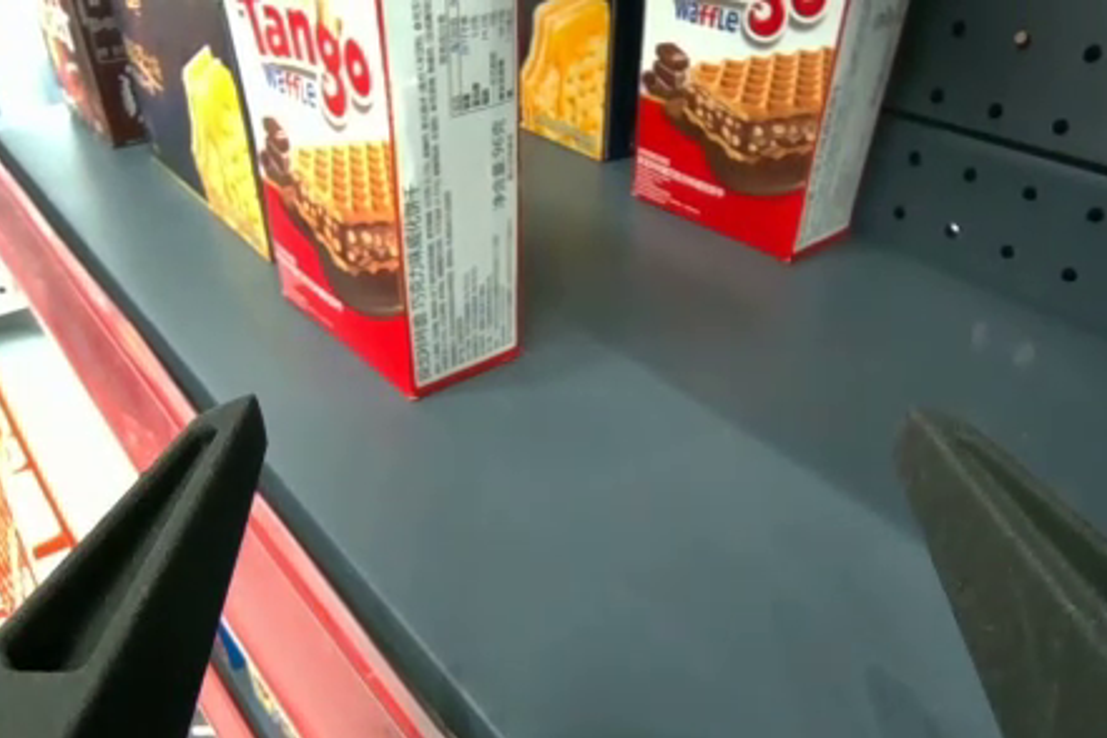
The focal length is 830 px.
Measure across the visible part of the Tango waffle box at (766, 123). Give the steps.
Physical size ≈ 10.2 cm
Opposite edges: (638, 115), (871, 131)
Apparent size = √((871 − 638)² + (131 − 115)²) = 234 px
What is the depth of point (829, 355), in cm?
29.9
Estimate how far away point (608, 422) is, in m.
0.268
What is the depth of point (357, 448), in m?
0.258
